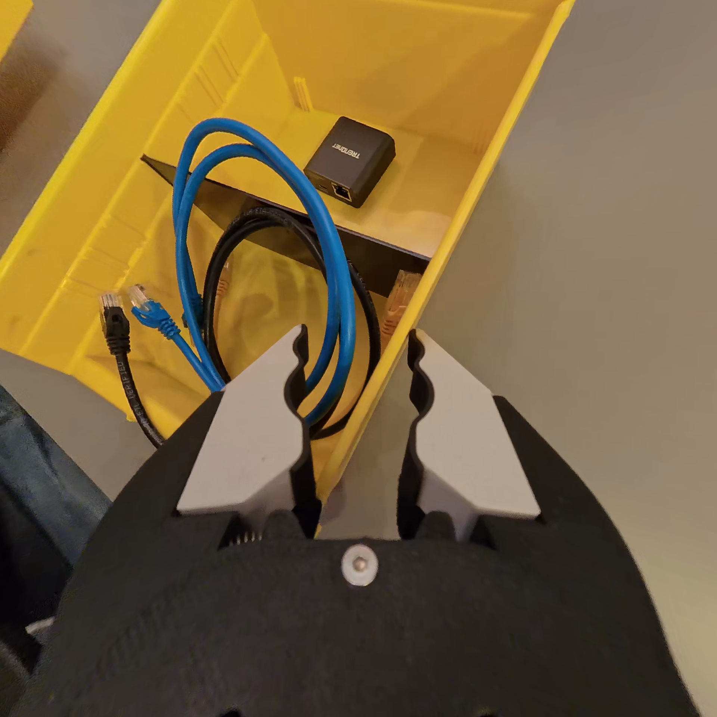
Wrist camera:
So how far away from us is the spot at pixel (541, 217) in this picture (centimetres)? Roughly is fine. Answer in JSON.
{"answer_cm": 21}
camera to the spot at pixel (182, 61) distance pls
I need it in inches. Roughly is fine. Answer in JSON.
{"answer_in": 7}
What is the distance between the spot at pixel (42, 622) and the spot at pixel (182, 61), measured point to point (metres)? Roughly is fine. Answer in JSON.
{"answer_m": 0.41}
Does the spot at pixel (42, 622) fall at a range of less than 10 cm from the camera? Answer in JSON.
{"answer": false}
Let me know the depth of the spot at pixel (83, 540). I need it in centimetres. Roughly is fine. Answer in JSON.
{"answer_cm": 26}
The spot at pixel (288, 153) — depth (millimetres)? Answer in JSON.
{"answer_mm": 255}
